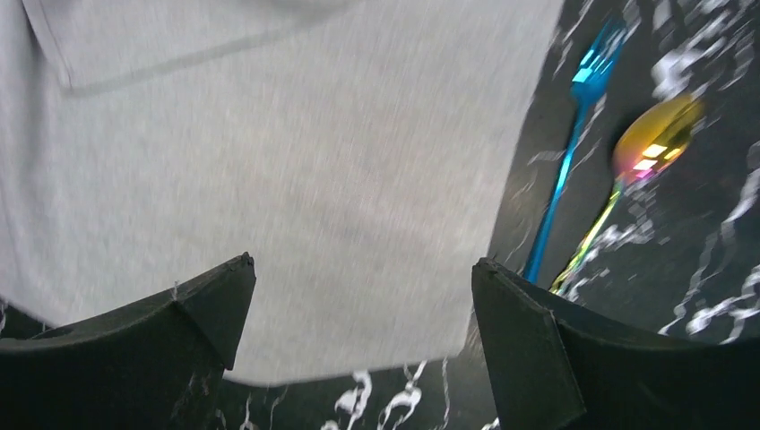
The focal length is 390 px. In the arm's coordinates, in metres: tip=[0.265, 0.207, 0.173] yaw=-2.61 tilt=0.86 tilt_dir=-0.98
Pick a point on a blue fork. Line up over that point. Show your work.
Blue fork: at (600, 58)
Going straight down, the gripper lands at: (380, 238)
Gap right in the image ≈ 0.169 m
Gap up in the image ≈ 0.138 m
Image right, in the arm's axes = (cos(yaw), sin(yaw)) = (cos(-2.61), sin(-2.61)) = (-0.862, -0.507)
Image up, in the arm's axes = (-sin(yaw), cos(yaw)) = (0.507, -0.862)
Move = gap right × image right + gap up × image up = 0.169 × (-0.862, -0.507) + 0.138 × (0.507, -0.862) = (-0.076, -0.205) m
New position = tip + move = (0.265, 0.207) + (-0.076, -0.205) = (0.189, 0.002) m
Length of the move = √((-0.076)² + (-0.205)²) = 0.219 m
Lined up to begin with (within 0.02 m)? 0.219 ≥ 0.02, so no
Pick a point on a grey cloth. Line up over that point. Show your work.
Grey cloth: at (289, 130)
Going straight down, the gripper lands at: (380, 238)
Gap right in the image ≈ -0.072 m
Gap up in the image ≈ 0.085 m
Image right, in the arm's axes = (cos(yaw), sin(yaw)) = (cos(-2.61), sin(-2.61)) = (-0.862, -0.507)
Image up, in the arm's axes = (-sin(yaw), cos(yaw)) = (0.507, -0.862)
Move = gap right × image right + gap up × image up = -0.072 × (-0.862, -0.507) + 0.085 × (0.507, -0.862) = (0.105, -0.037) m
New position = tip + move = (0.265, 0.207) + (0.105, -0.037) = (0.370, 0.170) m
Length of the move = √(0.105² + (-0.037)²) = 0.111 m
Lined up to begin with (within 0.02 m)? 0.111 ≥ 0.02, so no
